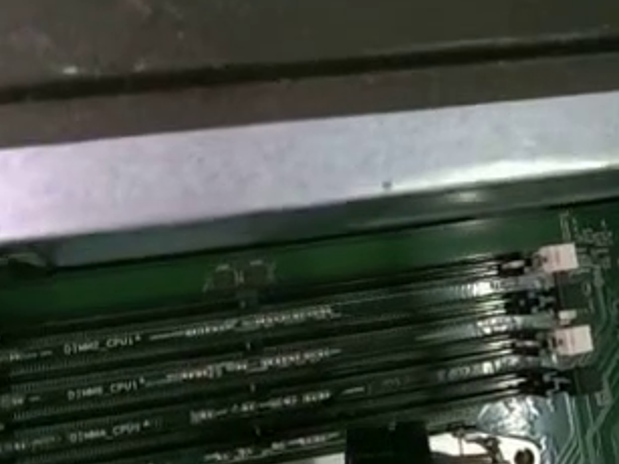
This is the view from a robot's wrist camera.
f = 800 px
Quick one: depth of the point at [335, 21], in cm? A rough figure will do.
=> 6 cm
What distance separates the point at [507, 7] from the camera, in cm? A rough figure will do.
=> 6 cm
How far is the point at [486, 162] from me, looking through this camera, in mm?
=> 61 mm
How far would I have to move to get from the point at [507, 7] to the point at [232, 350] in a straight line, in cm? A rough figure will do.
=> 15 cm
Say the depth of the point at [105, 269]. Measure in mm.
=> 201 mm
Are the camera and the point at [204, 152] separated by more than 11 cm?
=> no
